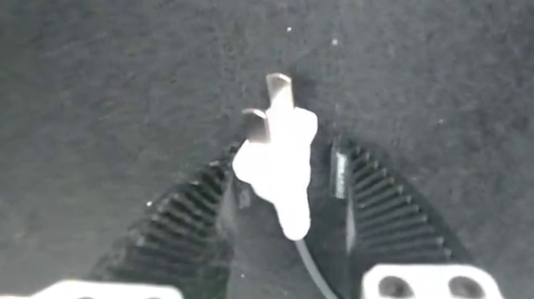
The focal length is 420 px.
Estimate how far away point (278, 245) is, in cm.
12.8
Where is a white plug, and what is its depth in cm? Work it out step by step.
Location: (272, 162)
Endpoints: (237, 153), (309, 158)
Size in pixels = sqrt((309 - 237)**2 + (158 - 153)**2) = 72 px
Real size ~ 1.9 cm
Depth = focal length * real size / size in pixels = 420 * 1.9 / 72 = 11.1 cm
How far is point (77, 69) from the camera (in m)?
0.105
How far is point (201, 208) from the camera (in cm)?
9.6
